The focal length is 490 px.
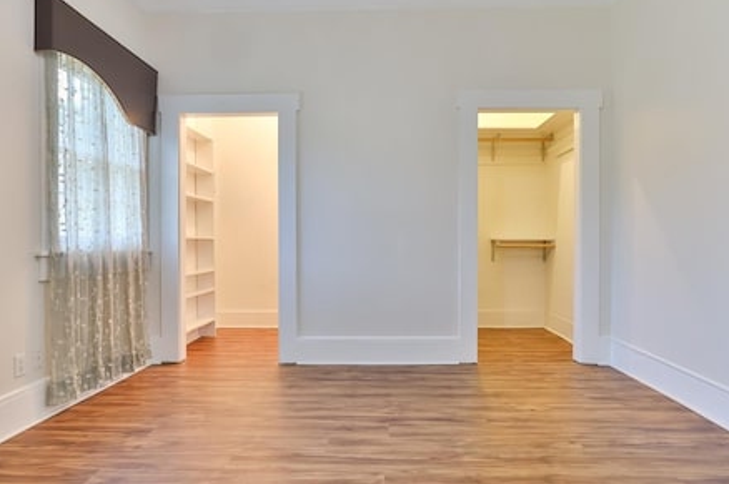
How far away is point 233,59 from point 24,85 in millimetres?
1701

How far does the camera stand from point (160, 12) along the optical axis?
4003 millimetres

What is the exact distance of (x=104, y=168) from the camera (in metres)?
3.18

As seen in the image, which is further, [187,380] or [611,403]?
[187,380]

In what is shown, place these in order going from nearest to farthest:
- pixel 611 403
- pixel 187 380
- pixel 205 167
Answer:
pixel 611 403 → pixel 187 380 → pixel 205 167

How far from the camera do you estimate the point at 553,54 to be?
12.8ft

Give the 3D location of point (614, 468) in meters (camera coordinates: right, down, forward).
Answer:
(1.06, 0.96, 2.03)

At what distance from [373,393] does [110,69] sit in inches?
108

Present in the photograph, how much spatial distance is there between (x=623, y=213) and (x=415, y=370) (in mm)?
1985

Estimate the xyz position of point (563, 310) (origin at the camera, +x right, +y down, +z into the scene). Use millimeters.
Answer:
(2102, 723, 5111)

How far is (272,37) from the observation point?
3.99m

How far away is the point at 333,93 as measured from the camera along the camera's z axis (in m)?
3.96

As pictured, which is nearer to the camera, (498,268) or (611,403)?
(611,403)

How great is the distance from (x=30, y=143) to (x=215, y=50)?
5.89 feet

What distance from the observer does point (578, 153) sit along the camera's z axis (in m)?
3.94

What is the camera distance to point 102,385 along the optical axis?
3.16 metres

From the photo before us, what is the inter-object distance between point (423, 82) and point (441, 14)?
55 cm

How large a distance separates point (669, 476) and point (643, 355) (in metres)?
1.57

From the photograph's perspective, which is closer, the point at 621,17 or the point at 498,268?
the point at 621,17

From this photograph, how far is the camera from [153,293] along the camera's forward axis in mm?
3948

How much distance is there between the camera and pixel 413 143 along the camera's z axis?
3.94 metres

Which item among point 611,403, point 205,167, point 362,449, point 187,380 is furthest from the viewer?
point 205,167

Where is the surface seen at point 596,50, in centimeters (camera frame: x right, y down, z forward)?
(185, -152, 391)
